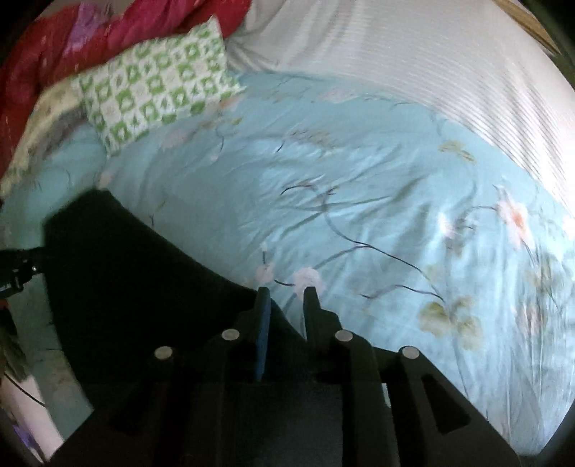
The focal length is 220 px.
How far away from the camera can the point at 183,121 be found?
33.7cm

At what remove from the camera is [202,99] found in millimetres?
371

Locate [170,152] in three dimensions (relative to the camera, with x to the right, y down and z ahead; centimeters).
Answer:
(-17.2, -12.7, 27.9)

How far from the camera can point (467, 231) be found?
7.15 inches

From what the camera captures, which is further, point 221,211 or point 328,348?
point 221,211

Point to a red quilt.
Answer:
[47, 47]

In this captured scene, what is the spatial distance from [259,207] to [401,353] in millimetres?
176

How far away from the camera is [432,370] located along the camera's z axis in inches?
2.21

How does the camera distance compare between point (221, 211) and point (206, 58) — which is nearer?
point (221, 211)

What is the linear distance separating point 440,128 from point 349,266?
0.981 ft

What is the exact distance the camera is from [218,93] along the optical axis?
38.7 centimetres

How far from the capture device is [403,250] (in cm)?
17.4

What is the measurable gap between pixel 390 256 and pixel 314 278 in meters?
0.07

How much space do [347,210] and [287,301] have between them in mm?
104

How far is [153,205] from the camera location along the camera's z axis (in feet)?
0.73

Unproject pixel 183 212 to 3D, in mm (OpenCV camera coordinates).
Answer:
(-108, -27, 215)

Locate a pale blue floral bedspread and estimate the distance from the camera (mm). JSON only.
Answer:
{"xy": [377, 201], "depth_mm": 209}

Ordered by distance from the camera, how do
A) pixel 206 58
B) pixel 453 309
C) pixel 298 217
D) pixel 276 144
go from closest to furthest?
pixel 453 309 < pixel 298 217 < pixel 276 144 < pixel 206 58

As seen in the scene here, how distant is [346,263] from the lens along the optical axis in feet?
0.57

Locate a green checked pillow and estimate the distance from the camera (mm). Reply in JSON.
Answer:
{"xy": [155, 83], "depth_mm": 298}
